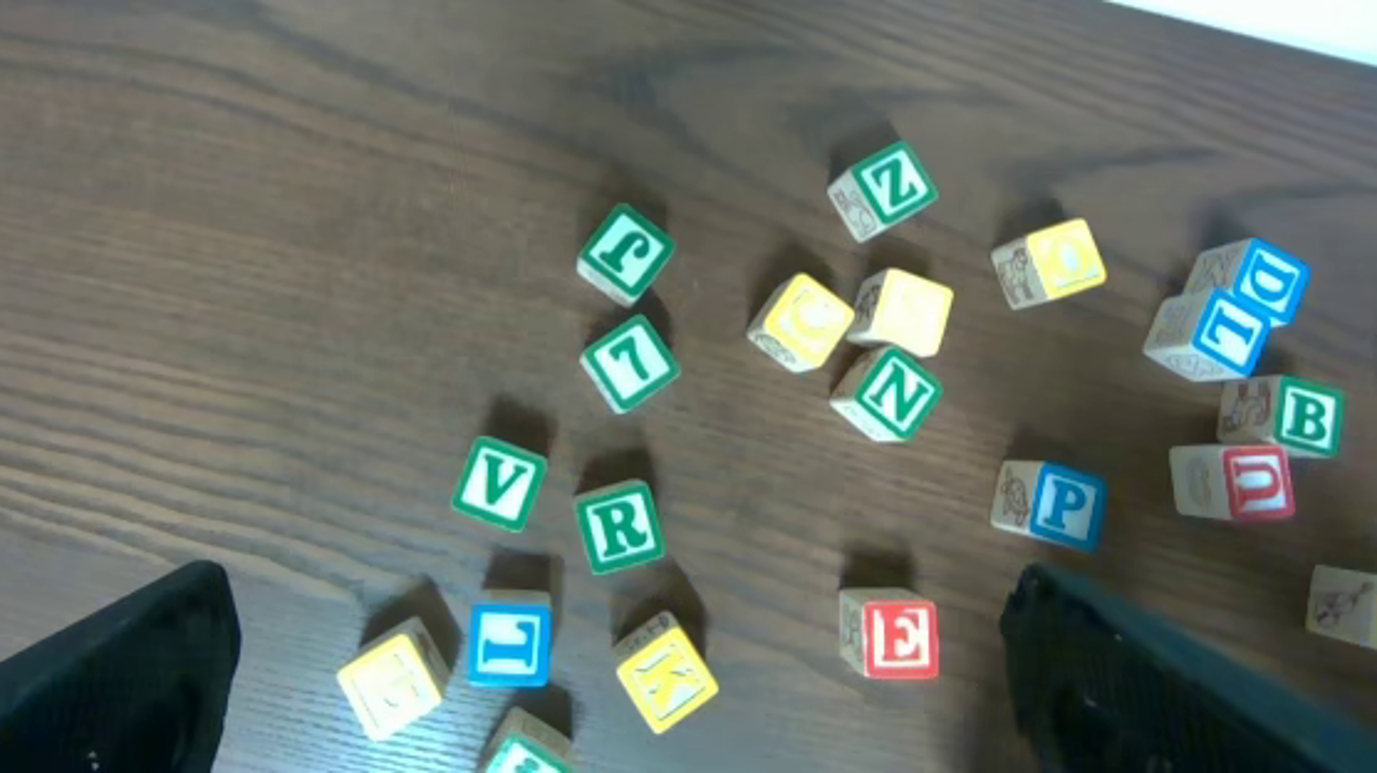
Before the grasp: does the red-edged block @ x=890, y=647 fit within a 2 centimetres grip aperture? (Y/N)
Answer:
N.
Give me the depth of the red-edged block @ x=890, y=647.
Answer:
32.0 centimetres.
